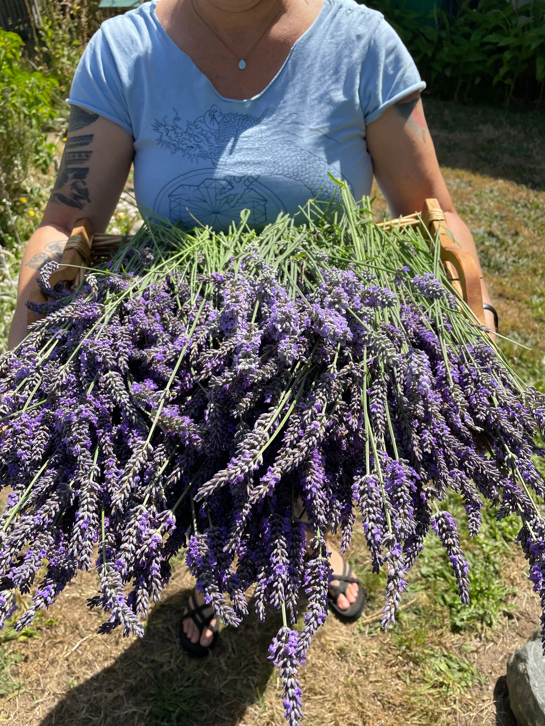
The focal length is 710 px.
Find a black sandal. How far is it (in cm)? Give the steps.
Location: (200, 625)
Edges: (194, 590), (198, 657)
Span in pixels = √((198 - 194)² + (657 - 590)²) = 67 px
True span ≈ 16.0 cm
Depth = focal length · true span / span in pixels = 710 · 16.0 / 67 = 169.6 cm
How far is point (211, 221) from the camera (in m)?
1.367
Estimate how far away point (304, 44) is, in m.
1.356
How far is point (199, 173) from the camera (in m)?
1.349
